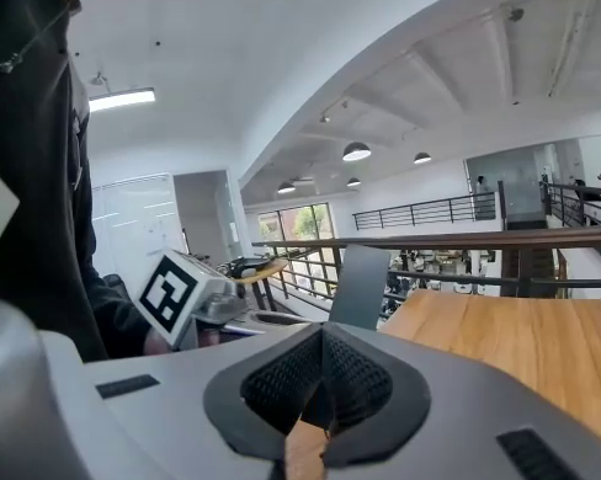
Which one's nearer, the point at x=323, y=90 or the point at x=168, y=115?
the point at x=323, y=90
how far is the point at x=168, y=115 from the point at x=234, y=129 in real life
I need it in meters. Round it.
approximately 1.2 m
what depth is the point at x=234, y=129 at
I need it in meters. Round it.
approximately 3.0 m
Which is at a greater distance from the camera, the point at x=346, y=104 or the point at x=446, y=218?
the point at x=446, y=218
